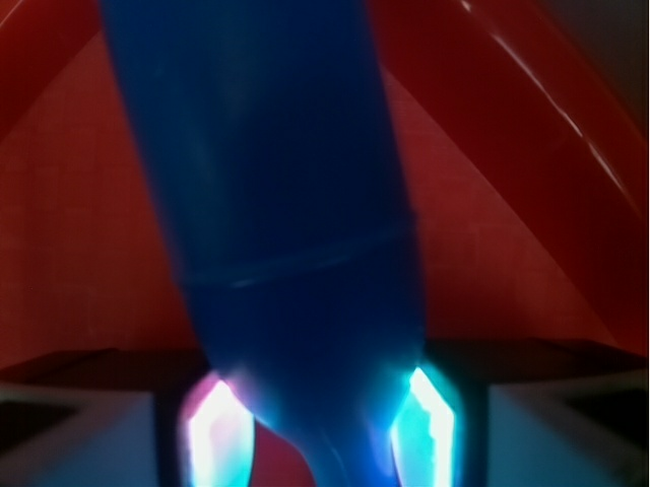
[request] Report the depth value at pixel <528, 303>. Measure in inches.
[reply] 3.4
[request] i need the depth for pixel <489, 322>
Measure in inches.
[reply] 3.4
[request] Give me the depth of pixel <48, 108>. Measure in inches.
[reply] 3.3
